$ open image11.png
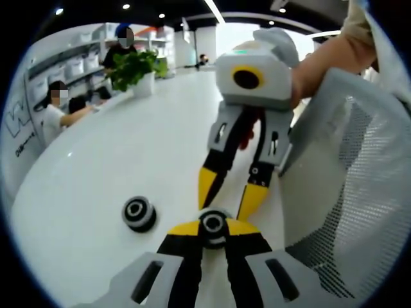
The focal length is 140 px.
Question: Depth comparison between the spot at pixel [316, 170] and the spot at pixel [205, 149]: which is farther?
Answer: the spot at pixel [205, 149]

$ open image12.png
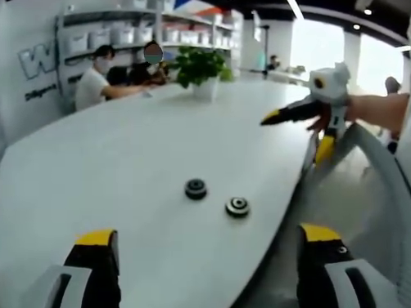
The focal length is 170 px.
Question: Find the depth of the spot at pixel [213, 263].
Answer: 21.4 centimeters

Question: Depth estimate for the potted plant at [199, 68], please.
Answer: 81.9 centimeters

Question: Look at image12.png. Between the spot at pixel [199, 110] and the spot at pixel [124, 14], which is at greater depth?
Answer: the spot at pixel [124, 14]

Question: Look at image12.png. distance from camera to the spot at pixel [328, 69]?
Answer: 23.0 centimeters

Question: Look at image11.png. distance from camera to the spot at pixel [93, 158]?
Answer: 24.8 centimeters

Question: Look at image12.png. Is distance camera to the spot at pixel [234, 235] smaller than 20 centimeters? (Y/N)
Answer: N

